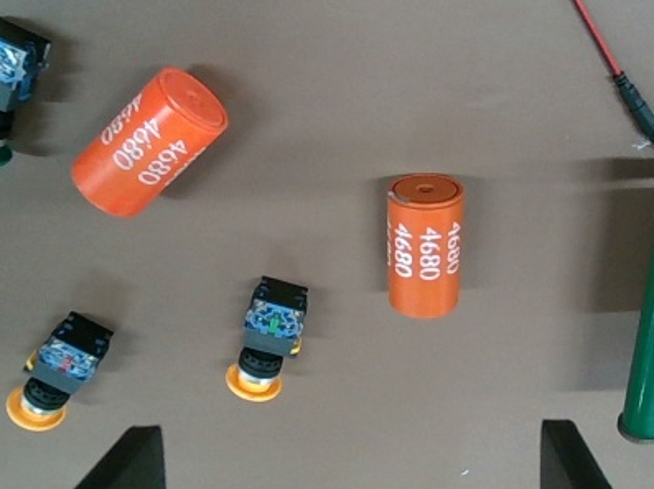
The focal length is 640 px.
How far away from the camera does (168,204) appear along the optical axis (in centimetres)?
41.8

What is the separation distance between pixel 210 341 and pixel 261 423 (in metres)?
0.084

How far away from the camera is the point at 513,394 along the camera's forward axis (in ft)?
1.567

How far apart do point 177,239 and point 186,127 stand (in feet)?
0.346

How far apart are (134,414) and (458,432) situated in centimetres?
24.7

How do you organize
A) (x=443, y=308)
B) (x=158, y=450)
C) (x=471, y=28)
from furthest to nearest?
(x=443, y=308) > (x=471, y=28) > (x=158, y=450)

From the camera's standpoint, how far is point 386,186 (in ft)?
1.315

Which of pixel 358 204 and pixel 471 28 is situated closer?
pixel 471 28

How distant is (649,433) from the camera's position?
1.300ft

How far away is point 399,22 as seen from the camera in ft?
1.143

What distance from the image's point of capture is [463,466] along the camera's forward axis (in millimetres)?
517

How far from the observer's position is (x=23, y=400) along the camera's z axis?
46.8 centimetres

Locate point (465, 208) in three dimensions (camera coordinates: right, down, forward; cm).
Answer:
(9.0, -2.4, 40.5)

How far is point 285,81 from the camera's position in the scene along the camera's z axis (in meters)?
0.371

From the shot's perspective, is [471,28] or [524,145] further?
[524,145]

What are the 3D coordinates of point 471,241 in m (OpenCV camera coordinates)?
(0.096, -0.002, 0.416)

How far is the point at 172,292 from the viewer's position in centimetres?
45.2

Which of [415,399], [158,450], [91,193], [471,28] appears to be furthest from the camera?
[415,399]

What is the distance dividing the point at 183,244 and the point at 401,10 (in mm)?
206

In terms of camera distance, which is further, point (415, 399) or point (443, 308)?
point (415, 399)

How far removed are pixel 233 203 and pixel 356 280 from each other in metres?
0.097

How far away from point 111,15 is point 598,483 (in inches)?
13.51

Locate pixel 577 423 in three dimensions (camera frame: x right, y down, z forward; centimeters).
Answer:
(19.5, 14.0, 49.0)
